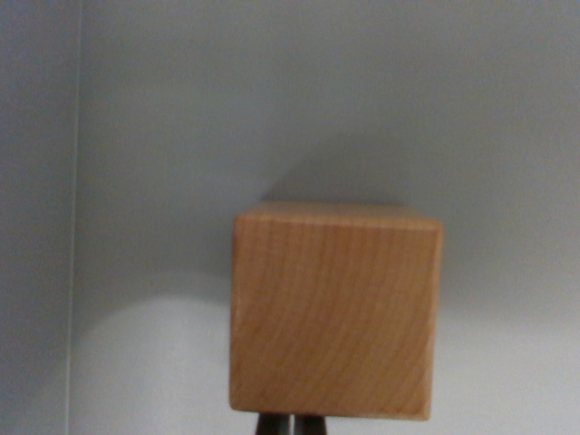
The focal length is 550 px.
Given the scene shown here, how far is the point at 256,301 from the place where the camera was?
0.12 metres

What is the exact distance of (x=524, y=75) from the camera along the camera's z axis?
15.2 centimetres

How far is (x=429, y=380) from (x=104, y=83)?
0.382 feet

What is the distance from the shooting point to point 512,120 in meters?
0.15

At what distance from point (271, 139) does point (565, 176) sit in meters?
0.08

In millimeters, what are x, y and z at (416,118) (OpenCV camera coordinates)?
(34, -29, 155)

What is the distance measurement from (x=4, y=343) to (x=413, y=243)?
12.5 centimetres

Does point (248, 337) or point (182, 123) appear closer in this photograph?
point (248, 337)

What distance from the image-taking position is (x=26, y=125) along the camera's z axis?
0.16 meters

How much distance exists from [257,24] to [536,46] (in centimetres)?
7.6

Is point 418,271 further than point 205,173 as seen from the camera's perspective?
No

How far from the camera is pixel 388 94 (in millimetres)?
154

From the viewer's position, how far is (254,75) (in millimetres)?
155

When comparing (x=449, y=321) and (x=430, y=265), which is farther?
(x=449, y=321)

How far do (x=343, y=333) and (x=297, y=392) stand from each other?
1.7 centimetres

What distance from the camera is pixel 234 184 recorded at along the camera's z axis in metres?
0.16

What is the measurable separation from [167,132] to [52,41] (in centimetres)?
4.1

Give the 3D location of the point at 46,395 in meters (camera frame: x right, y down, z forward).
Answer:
(-0.074, 0.052, 0.167)

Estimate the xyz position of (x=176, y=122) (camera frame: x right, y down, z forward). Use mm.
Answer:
(-33, -29, 158)

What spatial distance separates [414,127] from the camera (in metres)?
0.15

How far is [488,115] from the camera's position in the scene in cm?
15.4
